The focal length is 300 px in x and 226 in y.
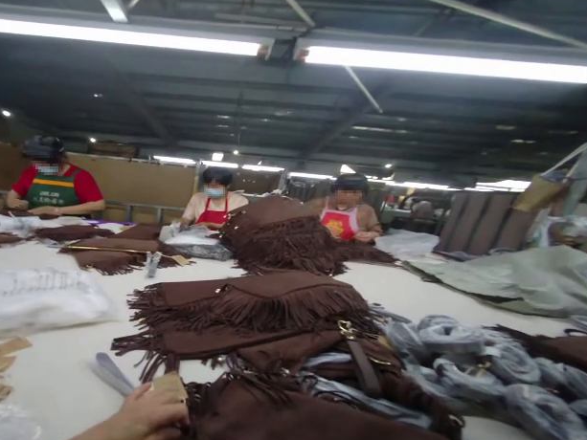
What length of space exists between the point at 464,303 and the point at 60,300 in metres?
1.143

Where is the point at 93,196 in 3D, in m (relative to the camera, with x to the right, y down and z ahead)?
(-1.321, -0.222, 1.776)

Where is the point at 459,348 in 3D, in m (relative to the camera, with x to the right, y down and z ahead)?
(0.284, 0.309, 0.605)

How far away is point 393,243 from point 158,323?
4.620 ft

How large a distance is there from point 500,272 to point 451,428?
107.2 cm

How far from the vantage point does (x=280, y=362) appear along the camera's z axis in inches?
19.10

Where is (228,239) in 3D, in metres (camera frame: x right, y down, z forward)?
(-0.267, 0.110, 1.217)

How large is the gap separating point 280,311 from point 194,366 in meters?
0.218

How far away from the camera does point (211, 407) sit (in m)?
0.361

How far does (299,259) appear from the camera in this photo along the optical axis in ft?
3.668

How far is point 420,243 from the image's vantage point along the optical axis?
178.0cm

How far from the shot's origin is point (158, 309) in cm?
60.2

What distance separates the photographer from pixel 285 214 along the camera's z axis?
1242 mm

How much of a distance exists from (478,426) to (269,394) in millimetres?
297

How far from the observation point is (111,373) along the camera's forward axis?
37.7cm

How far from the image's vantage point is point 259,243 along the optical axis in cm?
112.5

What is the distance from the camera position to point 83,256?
89.3 centimetres
